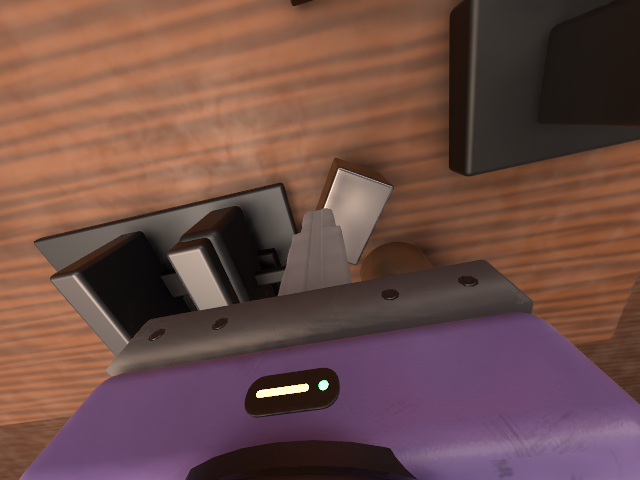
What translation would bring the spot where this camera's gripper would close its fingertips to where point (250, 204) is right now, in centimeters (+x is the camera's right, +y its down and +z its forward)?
(-7.9, -2.8, 8.9)

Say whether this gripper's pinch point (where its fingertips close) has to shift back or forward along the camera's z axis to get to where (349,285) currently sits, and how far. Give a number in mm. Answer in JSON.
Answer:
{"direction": "back", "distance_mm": 110}

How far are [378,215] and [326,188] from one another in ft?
0.189

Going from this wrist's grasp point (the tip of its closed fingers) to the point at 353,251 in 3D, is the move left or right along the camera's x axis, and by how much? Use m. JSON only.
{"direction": "right", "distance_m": 0.033}

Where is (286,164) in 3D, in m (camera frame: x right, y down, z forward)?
(-0.037, -0.083, 0.269)

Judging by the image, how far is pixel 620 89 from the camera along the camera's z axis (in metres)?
0.147

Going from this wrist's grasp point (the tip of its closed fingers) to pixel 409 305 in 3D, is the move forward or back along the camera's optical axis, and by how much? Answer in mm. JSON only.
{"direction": "back", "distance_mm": 123}

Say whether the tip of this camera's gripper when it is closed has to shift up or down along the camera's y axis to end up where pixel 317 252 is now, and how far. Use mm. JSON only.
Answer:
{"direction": "down", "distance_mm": 18}

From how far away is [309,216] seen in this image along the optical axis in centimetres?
16.9

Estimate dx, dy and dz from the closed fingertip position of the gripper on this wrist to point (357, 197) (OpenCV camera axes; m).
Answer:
(0.034, -0.027, 0.038)

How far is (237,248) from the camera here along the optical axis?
0.787 feet

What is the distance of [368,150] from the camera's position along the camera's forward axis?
0.262m

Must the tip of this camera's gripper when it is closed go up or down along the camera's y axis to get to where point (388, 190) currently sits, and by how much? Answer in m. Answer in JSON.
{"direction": "up", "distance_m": 0.033}

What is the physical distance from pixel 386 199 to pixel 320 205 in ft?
0.215

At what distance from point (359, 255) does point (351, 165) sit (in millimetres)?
91

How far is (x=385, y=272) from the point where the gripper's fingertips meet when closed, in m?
0.116

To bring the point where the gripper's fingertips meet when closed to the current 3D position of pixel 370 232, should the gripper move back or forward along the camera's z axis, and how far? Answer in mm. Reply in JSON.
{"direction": "forward", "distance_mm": 54}

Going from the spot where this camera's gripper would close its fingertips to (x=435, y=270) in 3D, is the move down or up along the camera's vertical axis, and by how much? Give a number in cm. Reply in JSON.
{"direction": "down", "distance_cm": 2.1}

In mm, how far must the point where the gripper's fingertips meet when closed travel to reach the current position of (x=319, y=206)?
75

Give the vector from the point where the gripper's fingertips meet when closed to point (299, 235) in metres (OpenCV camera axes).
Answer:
(-0.013, 0.009, -0.041)
